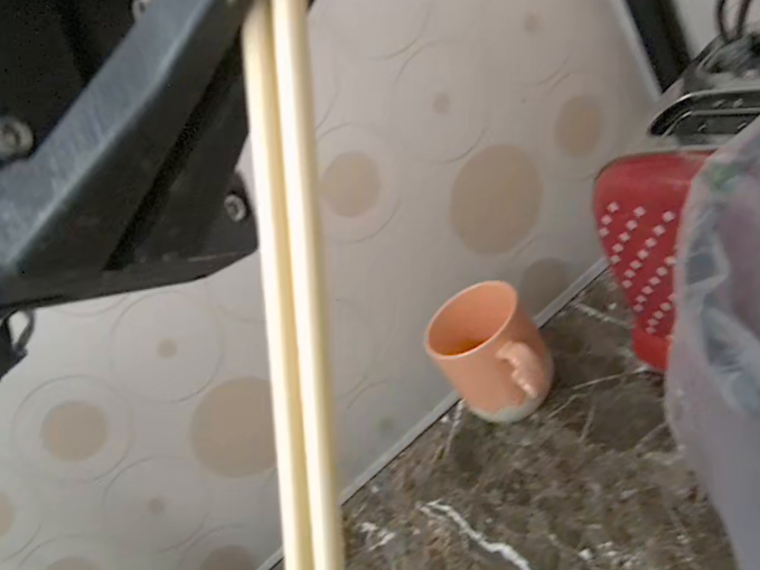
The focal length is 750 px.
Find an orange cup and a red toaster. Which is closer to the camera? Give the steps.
Orange cup: at (482, 348), depth ≈ 61.8 cm
Red toaster: at (639, 239), depth ≈ 51.7 cm
Comparison: 51.7 < 61.8
Closer: red toaster
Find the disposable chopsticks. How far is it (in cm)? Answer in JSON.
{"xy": [303, 377], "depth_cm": 11.5}
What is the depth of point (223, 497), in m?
0.78
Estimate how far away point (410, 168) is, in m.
0.72
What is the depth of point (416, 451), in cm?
73.1
